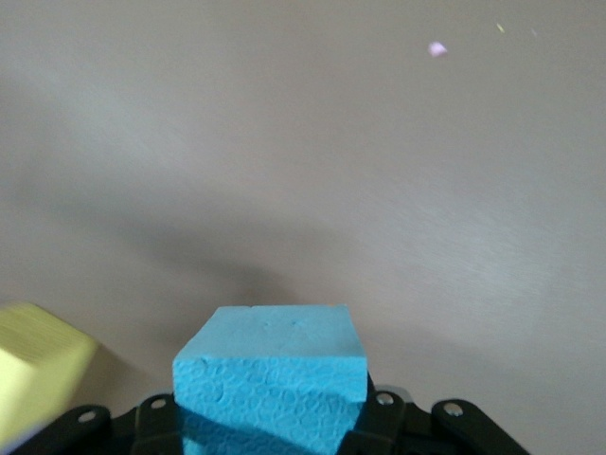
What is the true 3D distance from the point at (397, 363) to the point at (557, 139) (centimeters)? Around 19.0 centimeters.
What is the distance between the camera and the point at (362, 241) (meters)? Around 0.258 meters.
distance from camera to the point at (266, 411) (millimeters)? Around 113 millimeters.
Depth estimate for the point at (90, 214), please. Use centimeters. Around 27.3 centimeters.
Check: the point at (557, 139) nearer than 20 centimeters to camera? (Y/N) N.
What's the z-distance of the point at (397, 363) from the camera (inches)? Around 10.0 inches.
